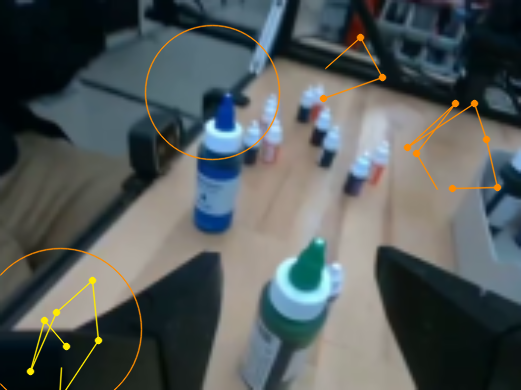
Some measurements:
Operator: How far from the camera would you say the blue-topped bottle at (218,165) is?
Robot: Maybe 26.3 cm.
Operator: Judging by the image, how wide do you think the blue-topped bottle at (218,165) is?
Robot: I'd say 3.3 cm.
